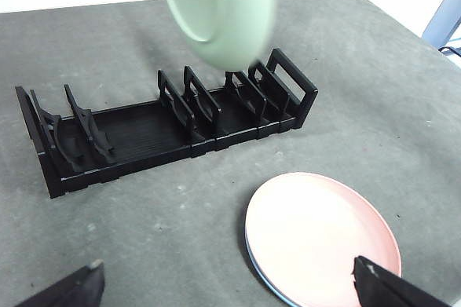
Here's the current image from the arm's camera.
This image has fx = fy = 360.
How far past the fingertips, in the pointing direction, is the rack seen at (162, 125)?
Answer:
Roughly 433 mm ahead of the tips.
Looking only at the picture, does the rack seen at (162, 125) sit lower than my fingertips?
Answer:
No.
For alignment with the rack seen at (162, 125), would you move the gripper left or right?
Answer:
Pretty sure it's left.
